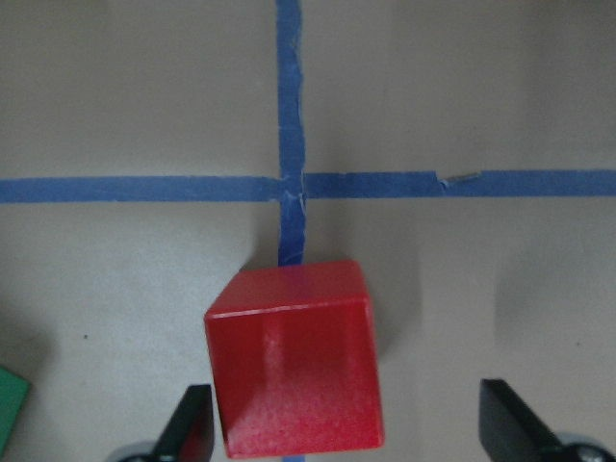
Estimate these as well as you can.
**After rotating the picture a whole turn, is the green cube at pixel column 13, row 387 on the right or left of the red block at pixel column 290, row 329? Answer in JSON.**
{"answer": "left"}

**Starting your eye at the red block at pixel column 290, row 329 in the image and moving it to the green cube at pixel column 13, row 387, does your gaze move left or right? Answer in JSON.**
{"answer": "left"}

